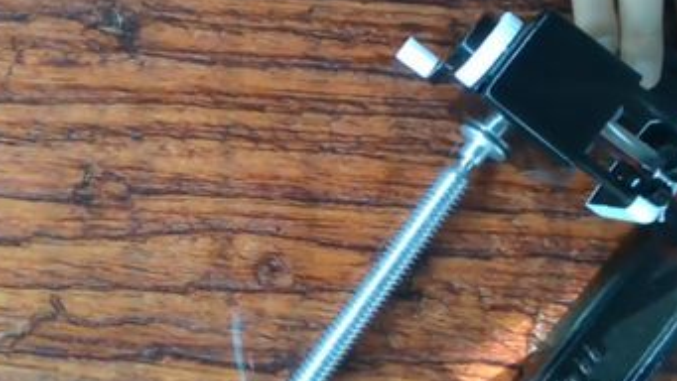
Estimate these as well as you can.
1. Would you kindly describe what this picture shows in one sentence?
A long silver threaded rod and a black boxy device with silver parts are seen against a brown wood-grain surface, with fingertips visible at the top right.
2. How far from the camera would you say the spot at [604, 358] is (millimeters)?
399
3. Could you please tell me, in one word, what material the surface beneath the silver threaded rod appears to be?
Wood
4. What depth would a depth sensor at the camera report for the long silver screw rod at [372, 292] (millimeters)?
389
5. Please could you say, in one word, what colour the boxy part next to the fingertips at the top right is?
Black
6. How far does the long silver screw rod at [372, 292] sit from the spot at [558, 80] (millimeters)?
120
